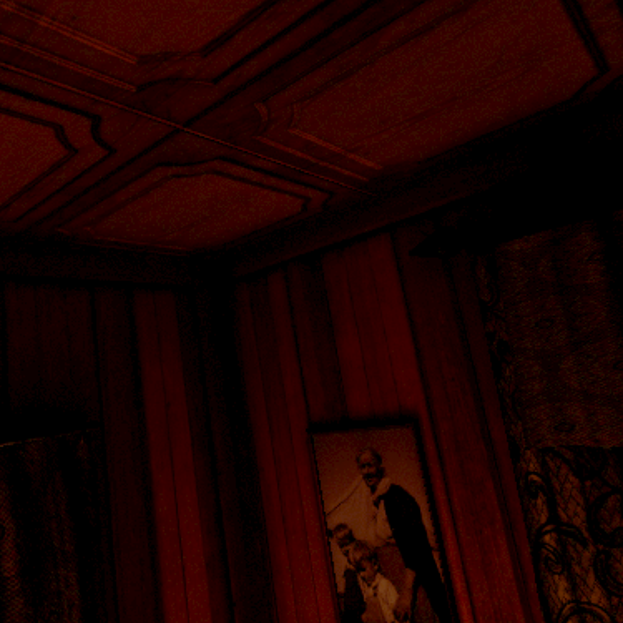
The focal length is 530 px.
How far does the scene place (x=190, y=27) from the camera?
0.79 m

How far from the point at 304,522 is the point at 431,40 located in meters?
1.60

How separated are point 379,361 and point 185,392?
76 centimetres

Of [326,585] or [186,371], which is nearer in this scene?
[326,585]

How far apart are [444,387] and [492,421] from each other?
158mm

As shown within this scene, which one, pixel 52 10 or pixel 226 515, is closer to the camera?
pixel 52 10

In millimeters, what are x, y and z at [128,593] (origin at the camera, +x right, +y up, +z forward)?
(-574, -869, 1694)

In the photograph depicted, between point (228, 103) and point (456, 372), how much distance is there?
1.02 metres

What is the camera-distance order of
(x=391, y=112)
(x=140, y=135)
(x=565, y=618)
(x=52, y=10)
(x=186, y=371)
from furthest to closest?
(x=186, y=371)
(x=565, y=618)
(x=391, y=112)
(x=140, y=135)
(x=52, y=10)

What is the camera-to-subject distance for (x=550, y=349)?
4.18ft

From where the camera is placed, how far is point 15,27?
0.72 meters

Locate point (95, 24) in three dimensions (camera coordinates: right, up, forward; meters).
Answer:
(-0.33, 0.43, 0.75)

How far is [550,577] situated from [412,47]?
47.7 inches

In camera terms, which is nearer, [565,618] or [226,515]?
[565,618]

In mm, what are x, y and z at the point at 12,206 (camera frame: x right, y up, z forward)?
(-792, 279, 1332)

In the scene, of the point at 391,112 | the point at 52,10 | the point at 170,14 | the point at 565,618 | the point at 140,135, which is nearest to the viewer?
the point at 52,10

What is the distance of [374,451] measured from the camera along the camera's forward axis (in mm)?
1766

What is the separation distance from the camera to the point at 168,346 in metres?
2.00

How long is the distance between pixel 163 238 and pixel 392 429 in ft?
3.26

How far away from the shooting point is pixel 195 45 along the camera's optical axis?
84 centimetres

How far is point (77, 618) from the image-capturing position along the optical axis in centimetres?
139

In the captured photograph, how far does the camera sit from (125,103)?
966 mm

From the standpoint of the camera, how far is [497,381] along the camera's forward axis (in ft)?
4.62
